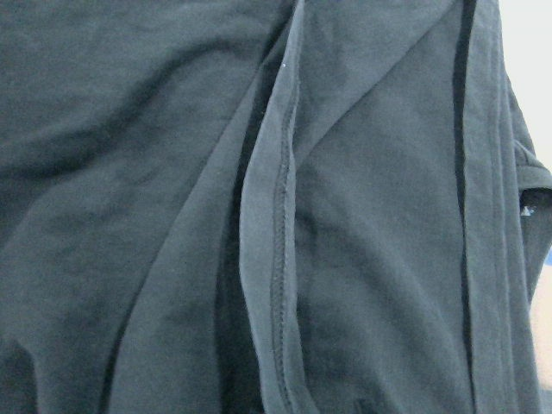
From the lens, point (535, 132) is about 251 millimeters away.
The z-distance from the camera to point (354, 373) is 163 millimeters.
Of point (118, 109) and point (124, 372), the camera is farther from point (118, 109).
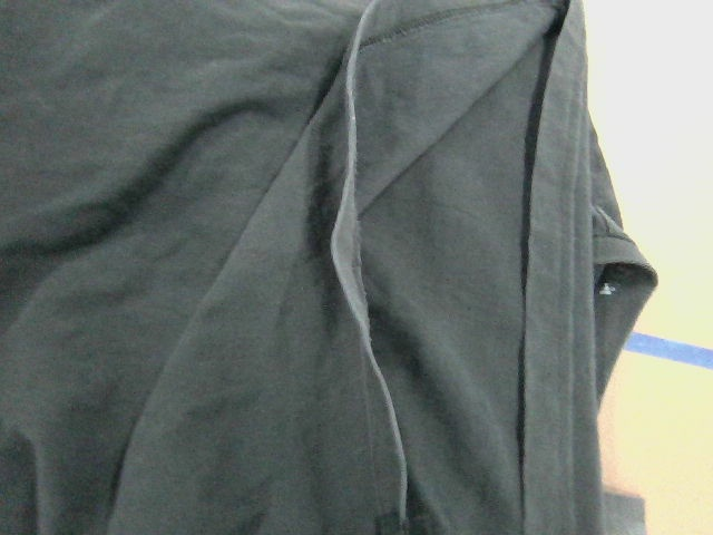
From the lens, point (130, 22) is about 242 millimeters away.
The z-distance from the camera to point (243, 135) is 234 millimeters.
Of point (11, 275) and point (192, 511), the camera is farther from point (11, 275).
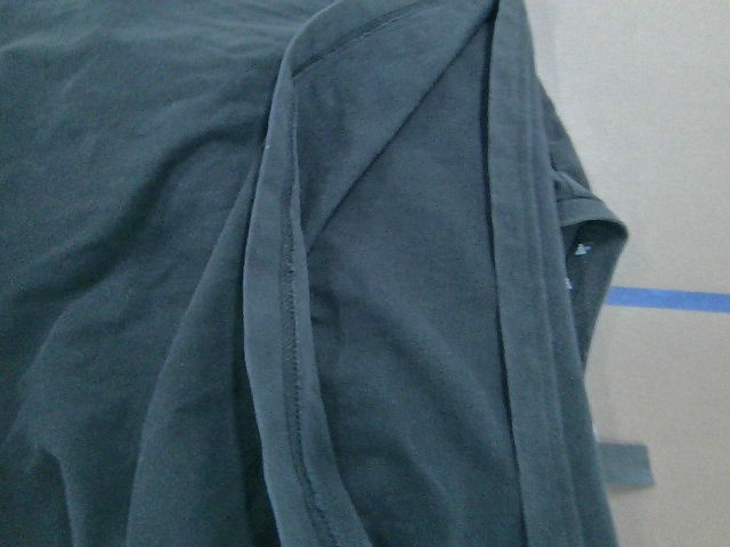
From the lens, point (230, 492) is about 205 millimeters away.
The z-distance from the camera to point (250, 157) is 264 millimeters.
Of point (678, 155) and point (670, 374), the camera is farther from point (678, 155).
